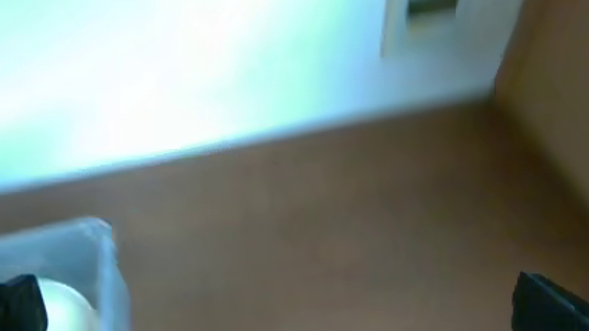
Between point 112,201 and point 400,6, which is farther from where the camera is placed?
point 112,201

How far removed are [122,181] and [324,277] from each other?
1.247 feet

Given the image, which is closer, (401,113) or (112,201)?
(112,201)

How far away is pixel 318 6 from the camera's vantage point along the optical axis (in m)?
0.645

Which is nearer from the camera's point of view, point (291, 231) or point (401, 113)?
point (291, 231)

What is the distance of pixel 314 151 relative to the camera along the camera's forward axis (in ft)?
2.685

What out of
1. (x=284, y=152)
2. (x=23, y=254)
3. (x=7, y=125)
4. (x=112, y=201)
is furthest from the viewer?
(x=284, y=152)

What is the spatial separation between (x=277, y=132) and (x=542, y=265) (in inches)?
17.41

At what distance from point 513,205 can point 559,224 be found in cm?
6.4

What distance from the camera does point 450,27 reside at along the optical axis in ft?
2.416

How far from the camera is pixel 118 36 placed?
0.603m

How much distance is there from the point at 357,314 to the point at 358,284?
0.042 meters

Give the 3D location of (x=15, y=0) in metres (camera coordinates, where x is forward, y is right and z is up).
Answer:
(0.533, -0.342, 0.201)

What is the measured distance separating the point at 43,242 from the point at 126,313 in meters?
0.144

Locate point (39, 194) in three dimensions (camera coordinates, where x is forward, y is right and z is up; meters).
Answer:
(0.771, -0.435, -0.049)

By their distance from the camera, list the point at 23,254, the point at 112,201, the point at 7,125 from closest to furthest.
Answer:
1. the point at 23,254
2. the point at 7,125
3. the point at 112,201

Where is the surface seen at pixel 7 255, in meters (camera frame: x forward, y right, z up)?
(0.565, -0.357, -0.112)

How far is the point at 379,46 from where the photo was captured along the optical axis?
0.727 meters

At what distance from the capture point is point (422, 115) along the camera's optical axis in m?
0.867

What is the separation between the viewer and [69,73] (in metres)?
0.627

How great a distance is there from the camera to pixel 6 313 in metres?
0.083

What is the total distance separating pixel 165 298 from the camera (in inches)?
25.44

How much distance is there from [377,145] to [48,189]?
1.879ft
